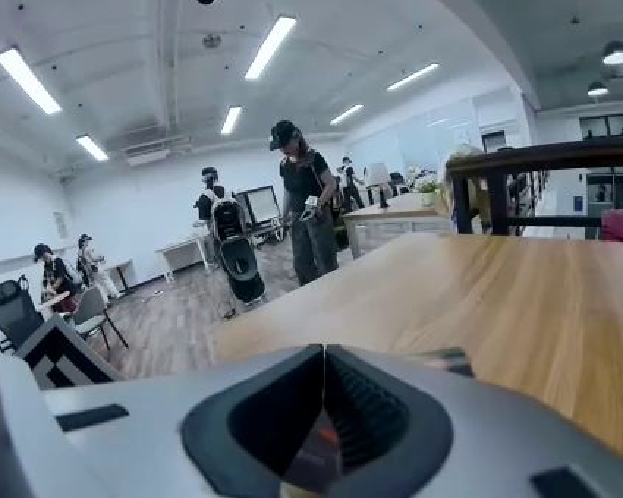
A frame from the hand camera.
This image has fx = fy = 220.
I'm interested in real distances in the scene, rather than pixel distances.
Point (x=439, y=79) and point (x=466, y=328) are 568 cm apart.
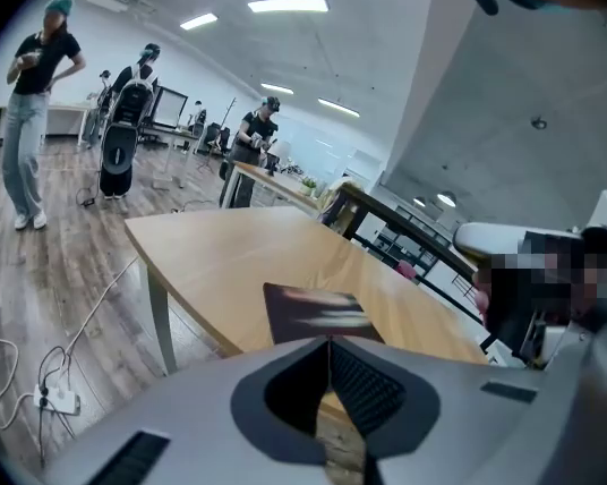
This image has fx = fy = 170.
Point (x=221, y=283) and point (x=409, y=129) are 261 cm apart.
